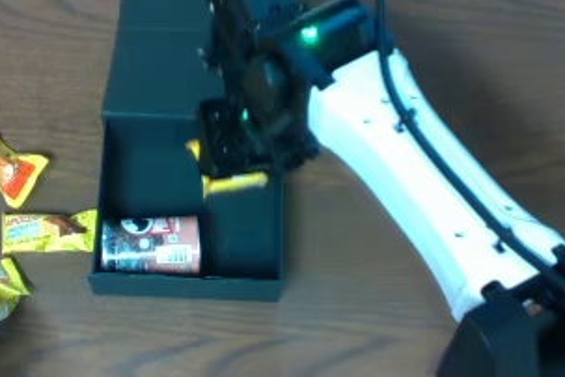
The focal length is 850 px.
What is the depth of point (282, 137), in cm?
68.4
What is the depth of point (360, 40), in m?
0.551
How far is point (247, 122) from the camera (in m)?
0.687
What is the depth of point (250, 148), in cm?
70.9
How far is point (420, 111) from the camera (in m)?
0.525
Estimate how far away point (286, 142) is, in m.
0.688
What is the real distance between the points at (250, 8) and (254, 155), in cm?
14.0
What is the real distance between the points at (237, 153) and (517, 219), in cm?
28.4
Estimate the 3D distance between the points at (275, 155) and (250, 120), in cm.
5.2
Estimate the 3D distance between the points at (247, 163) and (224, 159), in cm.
2.0
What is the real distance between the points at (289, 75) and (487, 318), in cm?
20.6
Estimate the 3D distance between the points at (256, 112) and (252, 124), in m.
0.015
